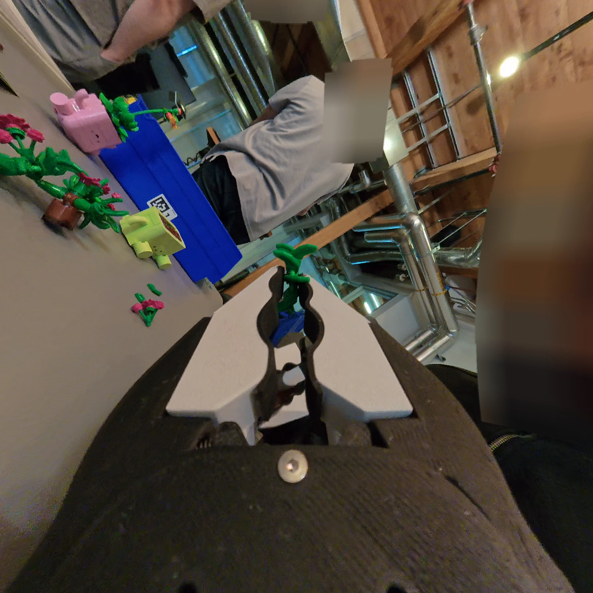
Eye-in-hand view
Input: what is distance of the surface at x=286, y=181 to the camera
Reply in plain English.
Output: Somewhere near 32.2 inches.
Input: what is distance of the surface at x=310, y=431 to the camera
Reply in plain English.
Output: Somewhere near 10.8 inches.
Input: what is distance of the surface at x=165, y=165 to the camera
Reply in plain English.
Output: Somewhere near 15.7 inches.
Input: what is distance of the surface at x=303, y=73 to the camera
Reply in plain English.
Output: Somewhere near 157.5 inches.
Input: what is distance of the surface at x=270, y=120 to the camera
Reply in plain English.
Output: Somewhere near 32.4 inches.
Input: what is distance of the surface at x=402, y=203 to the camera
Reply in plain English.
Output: Somewhere near 110.9 inches.
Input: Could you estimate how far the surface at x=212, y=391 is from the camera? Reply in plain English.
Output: Looks like 2.7 inches.
